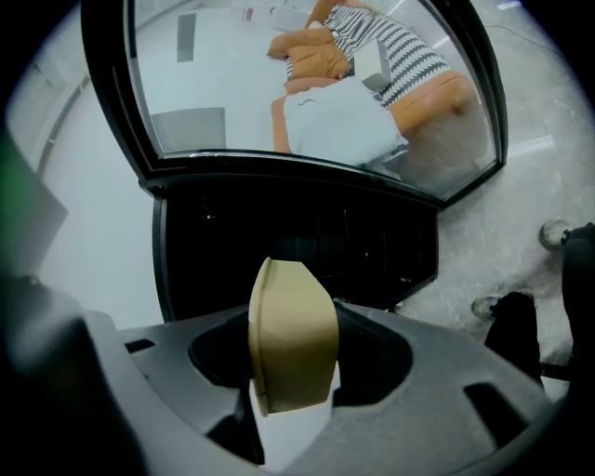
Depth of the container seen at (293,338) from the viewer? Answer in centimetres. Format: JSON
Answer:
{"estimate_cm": 6}
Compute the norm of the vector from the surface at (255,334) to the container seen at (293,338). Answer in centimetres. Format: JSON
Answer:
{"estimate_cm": 2}
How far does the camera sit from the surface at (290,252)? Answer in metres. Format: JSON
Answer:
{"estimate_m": 0.59}
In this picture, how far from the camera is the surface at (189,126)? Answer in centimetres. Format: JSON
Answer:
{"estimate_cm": 14}
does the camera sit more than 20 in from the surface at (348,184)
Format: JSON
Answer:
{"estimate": false}
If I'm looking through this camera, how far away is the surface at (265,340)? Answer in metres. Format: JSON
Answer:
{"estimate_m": 0.06}
